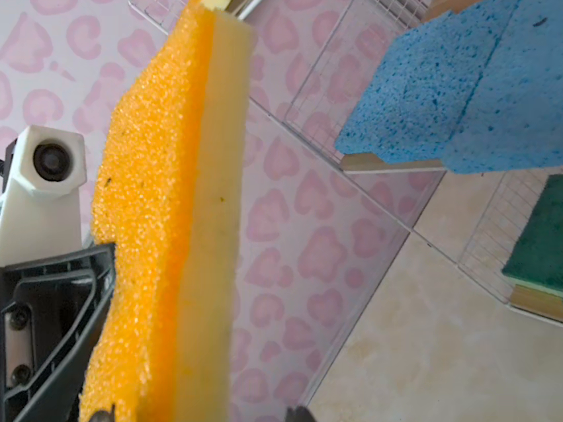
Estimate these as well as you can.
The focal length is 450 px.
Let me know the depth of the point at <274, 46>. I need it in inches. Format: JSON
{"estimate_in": 27.6}
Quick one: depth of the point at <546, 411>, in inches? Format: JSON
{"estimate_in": 17.9}
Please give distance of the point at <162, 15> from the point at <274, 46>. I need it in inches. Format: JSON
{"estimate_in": 7.2}
